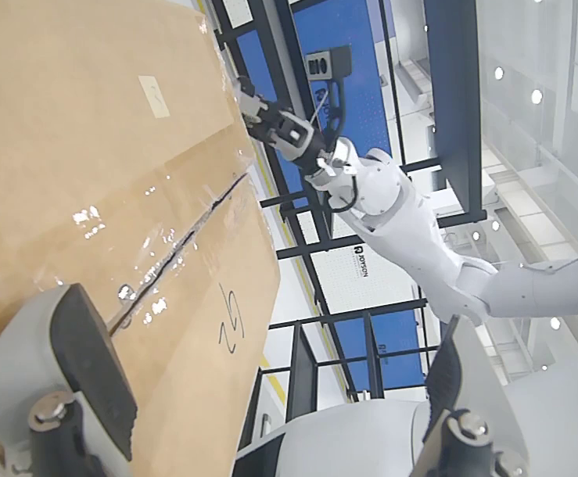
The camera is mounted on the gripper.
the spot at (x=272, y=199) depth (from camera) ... 1.291 m.
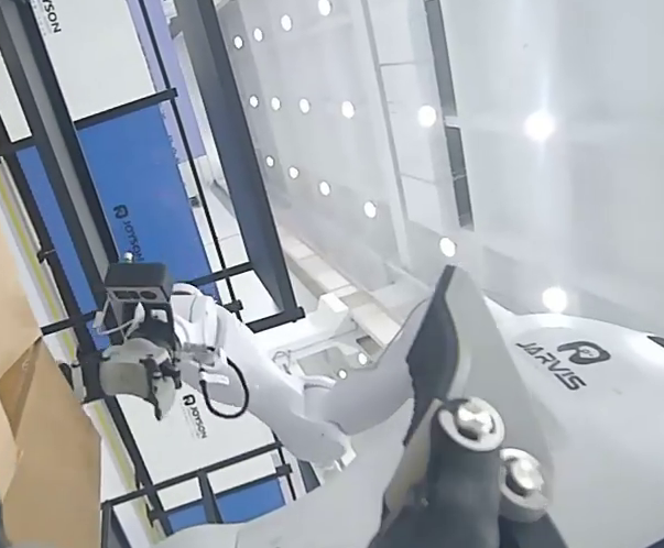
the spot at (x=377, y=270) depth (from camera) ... 7.192 m.
